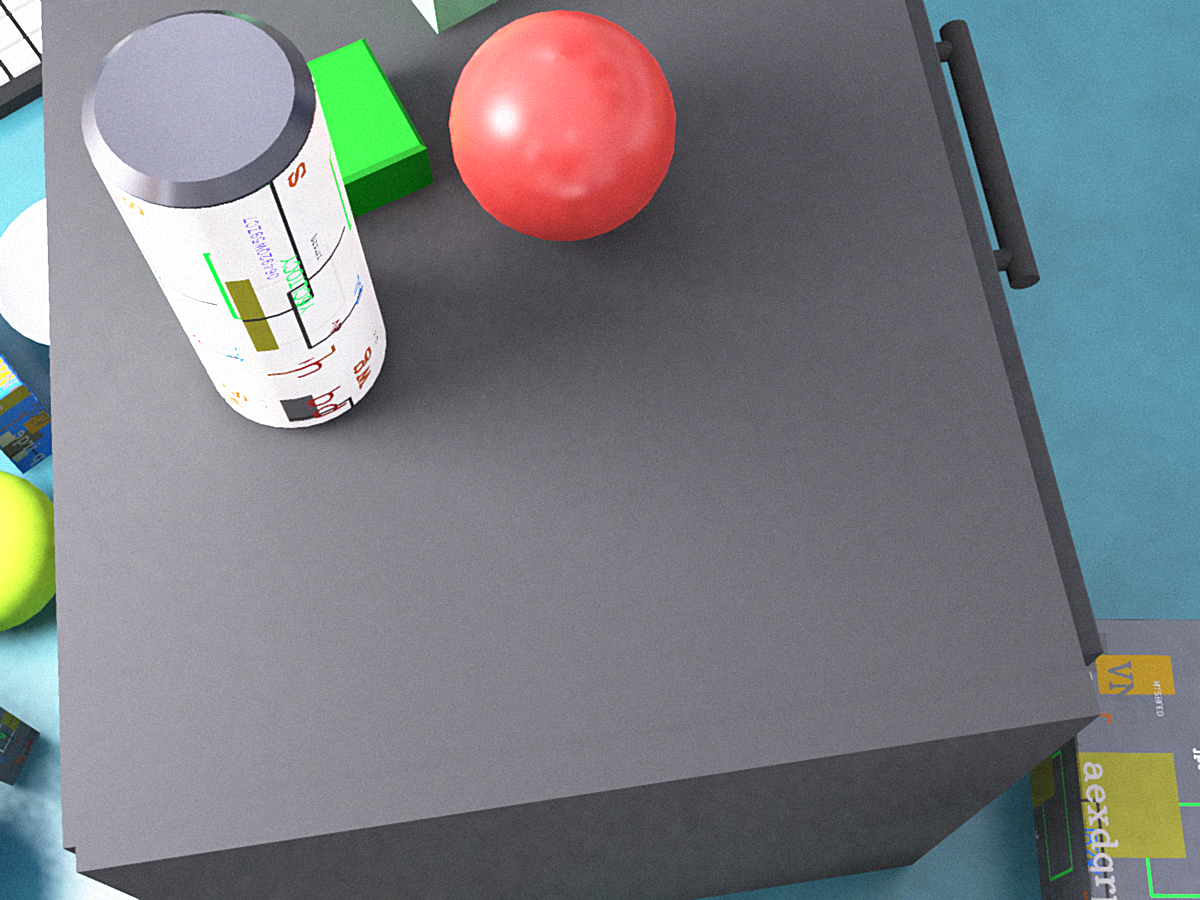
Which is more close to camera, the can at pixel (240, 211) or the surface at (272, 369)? the can at pixel (240, 211)
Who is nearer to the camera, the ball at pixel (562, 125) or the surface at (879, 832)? the ball at pixel (562, 125)
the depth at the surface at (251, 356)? 42.8 cm
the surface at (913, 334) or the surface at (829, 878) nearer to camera the surface at (913, 334)
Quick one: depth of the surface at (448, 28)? 53.2 cm
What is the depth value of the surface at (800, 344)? 48.8 cm
